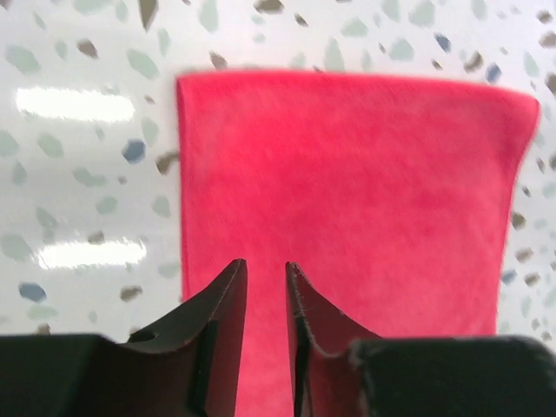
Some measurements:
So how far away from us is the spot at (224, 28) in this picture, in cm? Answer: 22.3cm.
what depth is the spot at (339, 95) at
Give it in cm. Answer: 24.9cm.
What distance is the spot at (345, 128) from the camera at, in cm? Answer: 25.3cm.
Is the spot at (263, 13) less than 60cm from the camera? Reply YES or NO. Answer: YES.
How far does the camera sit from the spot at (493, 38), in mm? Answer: 279mm.
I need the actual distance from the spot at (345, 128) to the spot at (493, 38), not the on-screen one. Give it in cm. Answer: 15.5cm.
